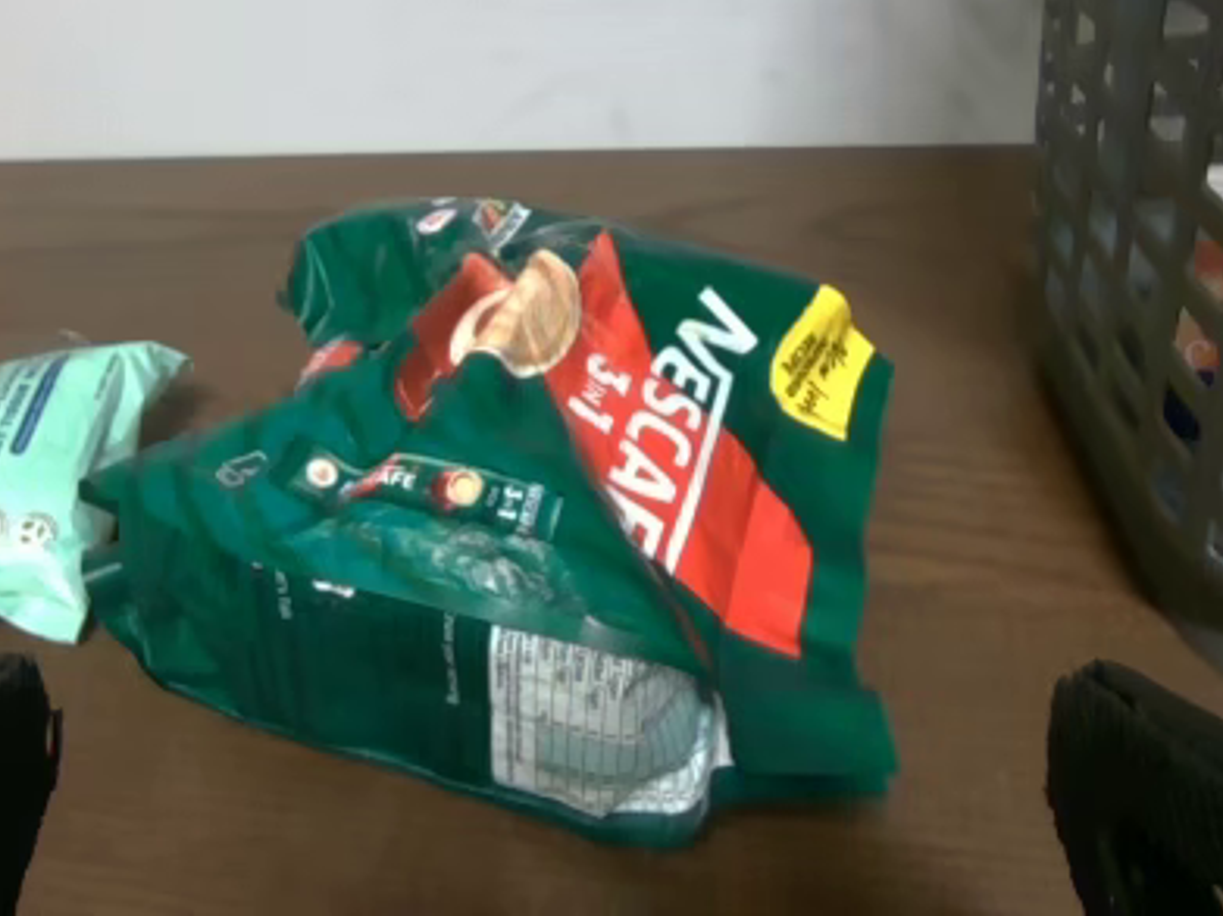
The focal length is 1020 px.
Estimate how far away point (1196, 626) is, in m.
0.29
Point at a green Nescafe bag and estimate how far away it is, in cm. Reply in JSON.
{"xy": [492, 570], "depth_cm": 23.3}
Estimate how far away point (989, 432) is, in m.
0.38
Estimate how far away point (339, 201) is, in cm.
58.6
